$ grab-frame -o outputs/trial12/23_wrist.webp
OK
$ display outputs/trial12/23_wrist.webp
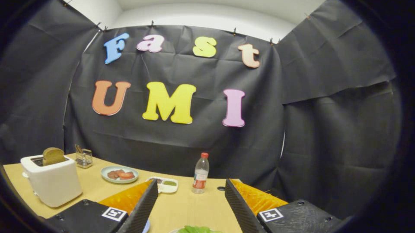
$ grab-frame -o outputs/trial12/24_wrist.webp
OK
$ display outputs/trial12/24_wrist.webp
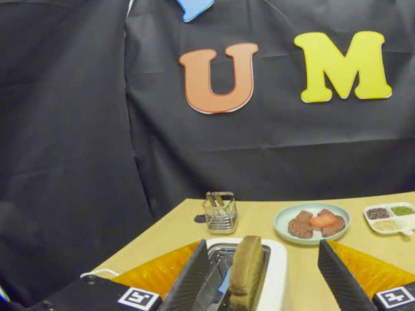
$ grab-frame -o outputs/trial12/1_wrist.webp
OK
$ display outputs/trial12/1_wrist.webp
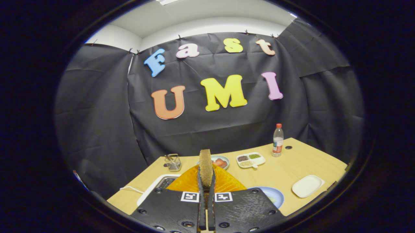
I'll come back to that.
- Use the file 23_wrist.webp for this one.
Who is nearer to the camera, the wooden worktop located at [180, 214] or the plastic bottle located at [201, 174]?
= wooden worktop
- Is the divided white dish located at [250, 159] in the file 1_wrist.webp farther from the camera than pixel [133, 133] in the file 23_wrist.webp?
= No.
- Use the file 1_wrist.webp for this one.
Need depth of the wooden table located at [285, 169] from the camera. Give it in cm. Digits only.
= 36.0
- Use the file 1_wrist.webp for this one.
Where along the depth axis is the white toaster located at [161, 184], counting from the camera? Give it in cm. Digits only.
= 22.8
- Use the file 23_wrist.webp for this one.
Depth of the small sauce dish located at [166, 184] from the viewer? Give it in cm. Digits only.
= 58.7
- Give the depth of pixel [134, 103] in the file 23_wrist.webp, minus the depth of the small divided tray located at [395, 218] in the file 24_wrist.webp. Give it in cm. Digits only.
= 48.5
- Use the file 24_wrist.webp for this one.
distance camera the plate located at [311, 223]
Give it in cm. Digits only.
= 52.0
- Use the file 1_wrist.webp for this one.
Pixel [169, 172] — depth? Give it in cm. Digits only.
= 51.5
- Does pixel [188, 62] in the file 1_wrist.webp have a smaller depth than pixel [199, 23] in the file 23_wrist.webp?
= Yes.
